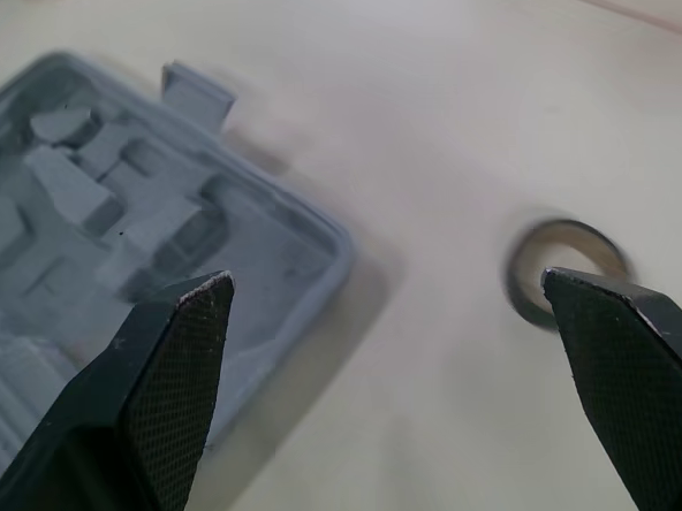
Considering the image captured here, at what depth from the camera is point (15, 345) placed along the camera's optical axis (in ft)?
0.581

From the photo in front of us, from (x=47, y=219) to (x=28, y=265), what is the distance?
0.87 inches

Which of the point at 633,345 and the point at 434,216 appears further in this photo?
the point at 434,216

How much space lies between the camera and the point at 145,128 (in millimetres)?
213

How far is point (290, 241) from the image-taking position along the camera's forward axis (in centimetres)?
17.9

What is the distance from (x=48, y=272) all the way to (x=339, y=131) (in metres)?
0.140

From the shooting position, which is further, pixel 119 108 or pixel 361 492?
pixel 119 108

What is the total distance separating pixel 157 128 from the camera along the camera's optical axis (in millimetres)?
208

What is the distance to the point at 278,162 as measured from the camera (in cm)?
20.2

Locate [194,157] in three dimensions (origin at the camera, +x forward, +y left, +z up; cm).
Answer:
(19.9, 6.4, 4.4)

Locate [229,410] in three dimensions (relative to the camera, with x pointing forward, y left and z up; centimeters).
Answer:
(14.6, 3.5, -4.9)

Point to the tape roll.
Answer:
[523,277]

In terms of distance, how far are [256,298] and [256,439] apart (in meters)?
0.050

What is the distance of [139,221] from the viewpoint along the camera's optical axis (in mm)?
187

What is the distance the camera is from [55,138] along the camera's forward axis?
0.718 feet

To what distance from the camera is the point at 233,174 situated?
19.1 cm

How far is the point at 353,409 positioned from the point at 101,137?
173mm

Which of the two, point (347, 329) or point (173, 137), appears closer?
point (347, 329)
